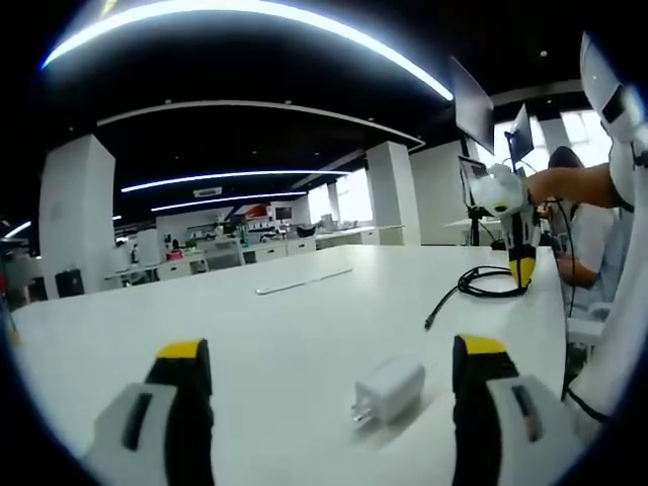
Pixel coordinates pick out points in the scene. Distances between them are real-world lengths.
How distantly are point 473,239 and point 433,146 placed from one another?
4.71 m

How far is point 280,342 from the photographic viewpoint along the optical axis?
263 mm

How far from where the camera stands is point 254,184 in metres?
5.83

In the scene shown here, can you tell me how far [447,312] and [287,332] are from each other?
0.24 m

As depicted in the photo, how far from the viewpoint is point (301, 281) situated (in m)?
0.58

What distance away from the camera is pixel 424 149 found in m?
4.67

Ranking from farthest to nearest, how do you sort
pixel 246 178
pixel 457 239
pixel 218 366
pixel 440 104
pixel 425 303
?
pixel 246 178
pixel 457 239
pixel 440 104
pixel 425 303
pixel 218 366

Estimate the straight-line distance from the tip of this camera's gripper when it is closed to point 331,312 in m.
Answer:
0.24

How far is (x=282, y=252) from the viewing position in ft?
8.38

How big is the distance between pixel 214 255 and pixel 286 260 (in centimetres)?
132.3

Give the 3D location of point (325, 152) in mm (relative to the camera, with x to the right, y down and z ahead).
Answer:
(-65, -2103, 4693)

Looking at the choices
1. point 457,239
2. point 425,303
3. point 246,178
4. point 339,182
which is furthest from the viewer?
point 339,182

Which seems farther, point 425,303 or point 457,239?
point 457,239

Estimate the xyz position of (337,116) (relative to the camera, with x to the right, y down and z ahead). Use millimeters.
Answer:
(153, -2042, 3052)

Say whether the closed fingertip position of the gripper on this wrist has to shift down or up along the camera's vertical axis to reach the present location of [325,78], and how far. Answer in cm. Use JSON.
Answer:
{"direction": "up", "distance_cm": 213.7}

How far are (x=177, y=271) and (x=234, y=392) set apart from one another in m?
2.29

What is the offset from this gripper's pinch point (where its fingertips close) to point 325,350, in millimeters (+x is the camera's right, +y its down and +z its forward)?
(-1, 79, 108)

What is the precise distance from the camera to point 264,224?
599.2 centimetres

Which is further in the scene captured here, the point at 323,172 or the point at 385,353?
the point at 323,172

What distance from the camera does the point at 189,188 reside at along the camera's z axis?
15.754 ft

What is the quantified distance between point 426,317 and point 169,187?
6.00 metres

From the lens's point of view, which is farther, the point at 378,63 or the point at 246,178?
the point at 246,178

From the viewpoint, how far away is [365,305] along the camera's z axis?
0.36 metres

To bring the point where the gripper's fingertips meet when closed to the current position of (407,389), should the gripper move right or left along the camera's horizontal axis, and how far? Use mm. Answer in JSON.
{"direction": "right", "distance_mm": 57}

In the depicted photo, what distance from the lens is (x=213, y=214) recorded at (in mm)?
5951

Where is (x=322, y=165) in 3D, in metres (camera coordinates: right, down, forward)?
(-0.157, -2.074, 5.518)

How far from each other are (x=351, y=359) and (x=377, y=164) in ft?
16.12
